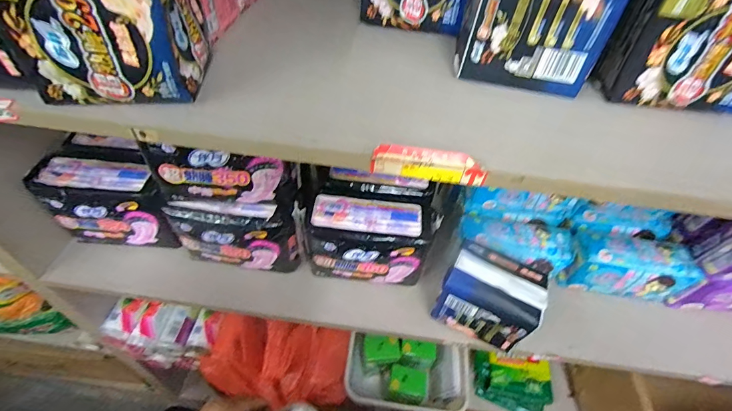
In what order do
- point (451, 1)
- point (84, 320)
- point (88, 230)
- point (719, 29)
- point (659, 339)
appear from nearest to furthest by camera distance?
point (719, 29), point (451, 1), point (88, 230), point (84, 320), point (659, 339)

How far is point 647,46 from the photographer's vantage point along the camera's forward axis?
1.007ft

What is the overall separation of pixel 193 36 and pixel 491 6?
0.804 feet

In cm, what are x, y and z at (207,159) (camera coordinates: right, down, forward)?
(-17.4, -5.0, 41.0)

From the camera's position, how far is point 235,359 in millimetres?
647

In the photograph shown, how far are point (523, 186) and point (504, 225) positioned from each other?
265mm

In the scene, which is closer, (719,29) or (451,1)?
(719,29)

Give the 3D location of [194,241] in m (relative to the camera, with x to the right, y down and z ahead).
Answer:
(-0.232, 0.048, 0.506)

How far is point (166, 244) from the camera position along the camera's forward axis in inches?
22.07

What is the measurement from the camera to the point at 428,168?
0.944 ft

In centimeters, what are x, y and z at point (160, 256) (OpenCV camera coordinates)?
(-31.7, 7.8, 57.5)

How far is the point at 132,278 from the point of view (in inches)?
22.03

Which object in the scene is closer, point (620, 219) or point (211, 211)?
point (211, 211)

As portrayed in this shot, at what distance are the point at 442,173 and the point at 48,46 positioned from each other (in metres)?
0.291

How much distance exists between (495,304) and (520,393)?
0.420 m

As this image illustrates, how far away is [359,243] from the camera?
48.0 cm

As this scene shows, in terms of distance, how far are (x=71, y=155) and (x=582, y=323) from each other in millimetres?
1225

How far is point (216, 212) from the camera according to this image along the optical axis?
1.575 feet

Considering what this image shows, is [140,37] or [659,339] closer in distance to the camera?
[140,37]

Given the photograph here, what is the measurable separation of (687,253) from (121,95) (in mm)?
697

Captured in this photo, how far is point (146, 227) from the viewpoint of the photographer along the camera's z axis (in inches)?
20.78

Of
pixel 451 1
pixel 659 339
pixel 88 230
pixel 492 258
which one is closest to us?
pixel 451 1

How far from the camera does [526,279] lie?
45.2 cm
